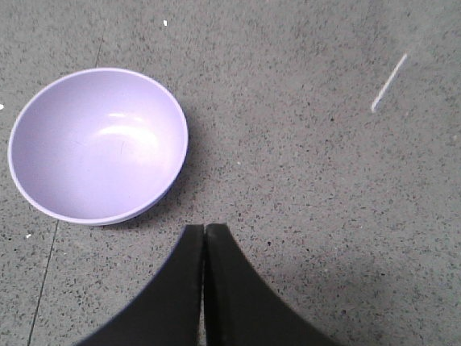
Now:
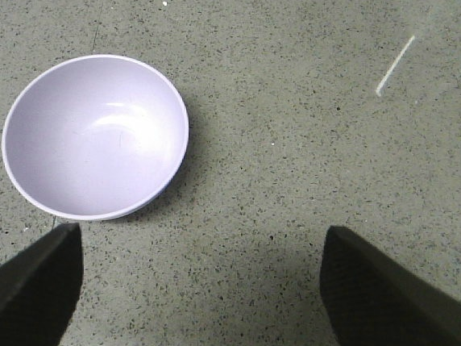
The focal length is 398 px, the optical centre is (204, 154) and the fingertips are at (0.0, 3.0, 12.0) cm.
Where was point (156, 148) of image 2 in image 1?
[157, 157]
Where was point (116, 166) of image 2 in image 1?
[118, 174]
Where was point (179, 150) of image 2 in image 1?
[178, 159]
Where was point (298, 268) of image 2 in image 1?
[295, 273]
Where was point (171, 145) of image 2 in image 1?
[171, 154]
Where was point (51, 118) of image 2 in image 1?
[56, 128]
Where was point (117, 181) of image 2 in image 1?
[118, 188]
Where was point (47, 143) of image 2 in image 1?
[52, 153]
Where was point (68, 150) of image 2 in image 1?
[72, 159]
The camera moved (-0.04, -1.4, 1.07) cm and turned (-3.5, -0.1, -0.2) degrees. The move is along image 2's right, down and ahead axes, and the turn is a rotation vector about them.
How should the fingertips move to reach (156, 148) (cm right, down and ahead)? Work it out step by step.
Match in image 1: (157, 157)
Lens distortion: small, but the parallax is too slight for a reliable depth
Estimated depth ≈ 32.7 cm
Right of the camera = (x - centre x) · depth / focal length = (156 - 204) · 32.7 / 398 = -3.9 cm
Down from the camera = (y - centre y) · depth / focal length = (148 - 154) · 32.7 / 398 = -0.5 cm
From the fingertips = (right, down, depth) - fingertips = (-3.9, -0.5, 32.7) - (0.0, 3.0, 12.0) = (-3.9, -3.5, 20.7) cm
Is that point where the fingertips would close? no
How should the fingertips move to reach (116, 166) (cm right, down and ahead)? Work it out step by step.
Match in image 1: (118, 174)
Lens distortion: small
With the camera's turn undone = (118, 174) rotated by (3.5, 0.1, 0.2) degrees = (119, 149)
Parallax in y = 149 - 166 = -17 px
Pixels from centre = 149 - 154 = -5 px
Depth = (focal length · move down - pixels from centre · move ahead) / parallax = (398 · (-1.4) - (-5) · 1.07) / (-17) = (-557.2 - (-5.35)) / (-17) = -551.85 / (-17) = 32.5 cm
Right of the camera = (x - centre x) · depth / focal length = (116 - 204) · 32.5 / 398 = -7.2 cm
Down from the camera = (y - centre y) · depth / focal length = (166 - 154) · 32.5 / 398 = 1.0 cm
From the fingertips = (right, down, depth) - fingertips = (-7.2, 1.0, 32.5) - (0.0, 3.0, 12.0) = (-7.2, -2.0, 20.5) cm
Is that point where the fingertips would close? no
